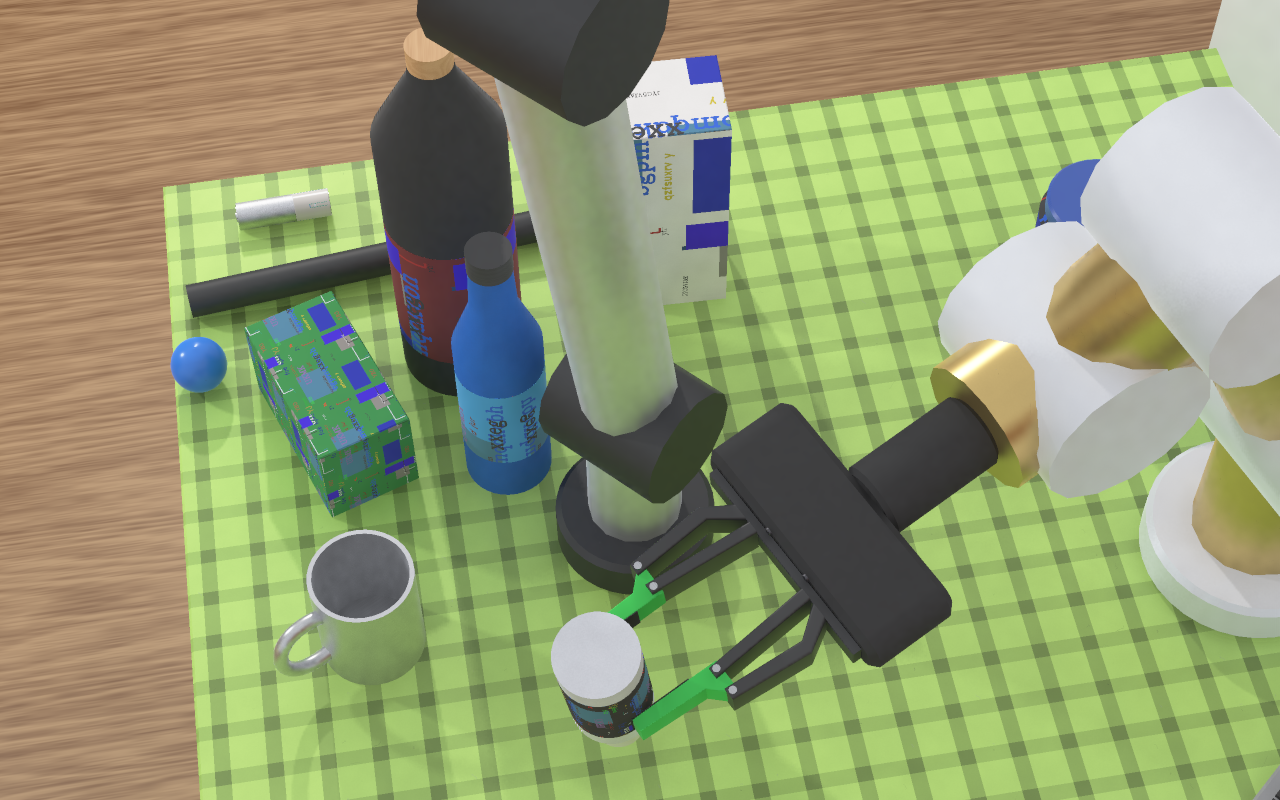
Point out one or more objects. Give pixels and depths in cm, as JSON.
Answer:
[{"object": "battery", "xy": [283, 209], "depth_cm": 167.9}]

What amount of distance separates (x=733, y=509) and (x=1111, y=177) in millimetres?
275

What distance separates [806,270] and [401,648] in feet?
1.44

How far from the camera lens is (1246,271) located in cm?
110.3

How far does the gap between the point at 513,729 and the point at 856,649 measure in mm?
318

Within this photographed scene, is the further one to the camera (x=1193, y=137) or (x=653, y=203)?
(x=653, y=203)

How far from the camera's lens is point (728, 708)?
1454 mm

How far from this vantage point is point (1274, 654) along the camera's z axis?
58.02 inches

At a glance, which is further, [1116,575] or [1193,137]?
[1116,575]

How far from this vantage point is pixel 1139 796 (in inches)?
55.73

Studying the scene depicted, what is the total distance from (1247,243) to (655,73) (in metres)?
0.53

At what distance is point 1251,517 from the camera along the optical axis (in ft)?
4.66

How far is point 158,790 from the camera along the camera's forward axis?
225.2cm

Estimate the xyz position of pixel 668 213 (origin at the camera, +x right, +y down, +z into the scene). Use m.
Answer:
(0.020, -0.130, 1.562)

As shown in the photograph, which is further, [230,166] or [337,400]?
[230,166]

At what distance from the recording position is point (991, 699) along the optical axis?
145.6cm

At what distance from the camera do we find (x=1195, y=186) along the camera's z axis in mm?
1130

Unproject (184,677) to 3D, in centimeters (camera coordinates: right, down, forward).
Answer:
(-47.4, 28.9, 232.7)
